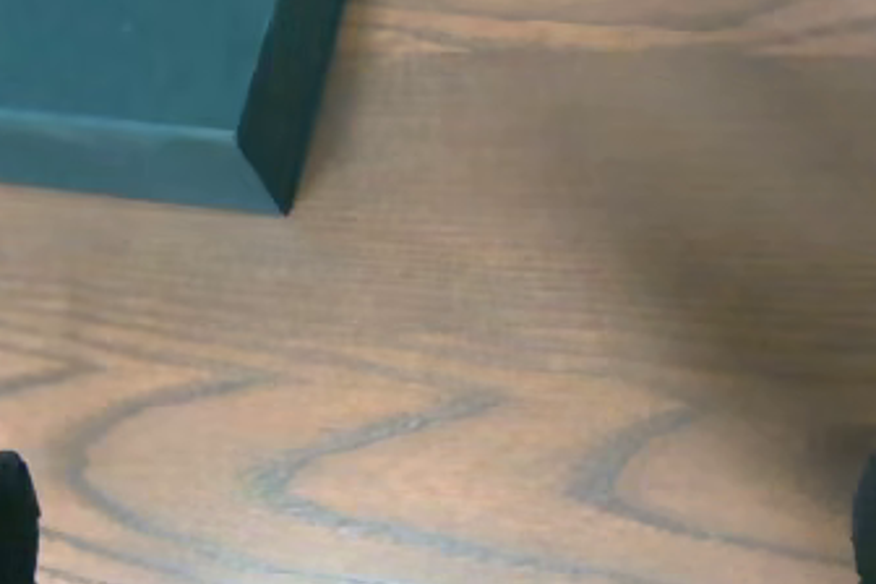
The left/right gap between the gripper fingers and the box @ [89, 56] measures 153 mm left.
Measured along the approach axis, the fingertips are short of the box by 292 mm.
